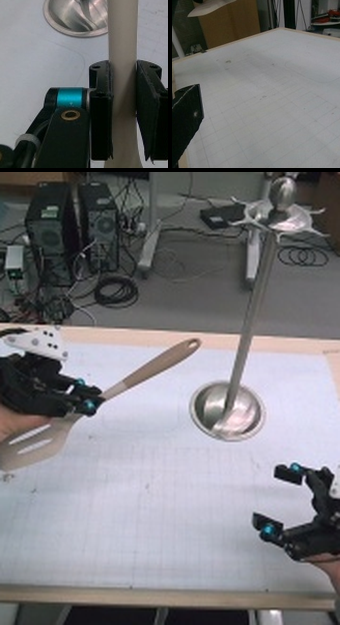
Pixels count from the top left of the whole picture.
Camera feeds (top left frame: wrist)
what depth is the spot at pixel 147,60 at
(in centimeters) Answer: 33.4 cm
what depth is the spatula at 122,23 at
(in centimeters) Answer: 9.2 cm
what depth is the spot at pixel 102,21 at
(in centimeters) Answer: 37.3 cm
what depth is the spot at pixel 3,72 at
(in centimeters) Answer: 33.9 cm
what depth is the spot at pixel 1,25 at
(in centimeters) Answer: 38.4 cm
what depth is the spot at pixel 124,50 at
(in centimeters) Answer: 9.4 cm
